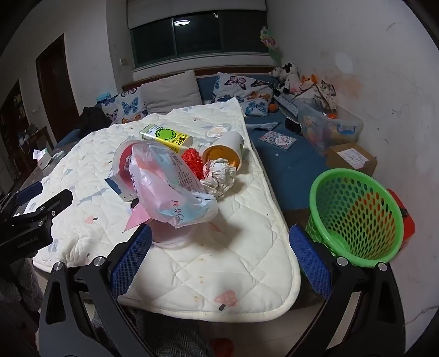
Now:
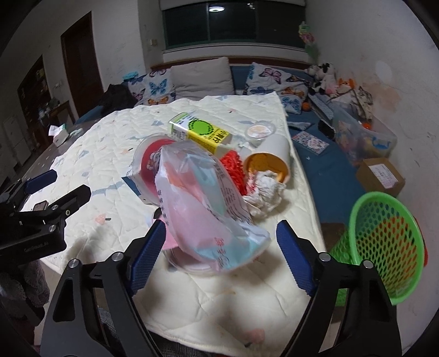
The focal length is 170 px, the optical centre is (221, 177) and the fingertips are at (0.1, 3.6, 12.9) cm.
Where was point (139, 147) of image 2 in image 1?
[116, 153]
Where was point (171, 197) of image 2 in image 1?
[140, 177]
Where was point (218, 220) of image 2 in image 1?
[175, 191]
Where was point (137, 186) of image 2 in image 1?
[118, 185]
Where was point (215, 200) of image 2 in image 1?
[171, 175]
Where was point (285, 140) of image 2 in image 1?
[236, 134]
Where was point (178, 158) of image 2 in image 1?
[144, 151]
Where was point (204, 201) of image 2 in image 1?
[164, 178]
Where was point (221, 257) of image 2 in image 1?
[178, 215]
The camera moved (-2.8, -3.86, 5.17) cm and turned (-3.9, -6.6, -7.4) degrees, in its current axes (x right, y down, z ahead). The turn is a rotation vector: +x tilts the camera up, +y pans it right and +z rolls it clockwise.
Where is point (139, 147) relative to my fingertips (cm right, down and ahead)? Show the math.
Match in image 1: (116, 153)
Lens distortion: too large to triangulate
Depth ≈ 20.1 cm
Right of the camera ≈ -10.6 cm
Down from the camera ≈ -3.8 cm
Offset = (right, down, depth) − fingertips = (-10.6, -3.8, 20.1) − (0.1, 3.6, 12.9) = (-10.7, -7.4, 7.2) cm
Is that point where the fingertips would close? no
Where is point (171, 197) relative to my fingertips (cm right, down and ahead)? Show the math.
Match in image 1: (140, 177)
Lens distortion: small
Corrected for the turn = (140, 177) rotated by (3.9, 6.6, 7.4) degrees = (164, 157)
Parallax in y = 157 − 197 = -40 px
Pixels from centre = 157 − 177 = -20 px
Depth = (focal length × move down − pixels from centre × move ahead) / parallax = (170 × (-3.86) − (-20) × 5.17) / (-40) = (-656.2 − (-103.4)) / (-40) = -552.8 / (-40) = 13.8 cm
Right of the camera ≈ -4.2 cm
Down from the camera ≈ 1.7 cm
Offset = (right, down, depth) − fingertips = (-4.2, 1.7, 13.8) − (0.1, 3.6, 12.9) = (-4.3, -1.9, 0.9) cm
Is that point where the fingertips would close? maybe
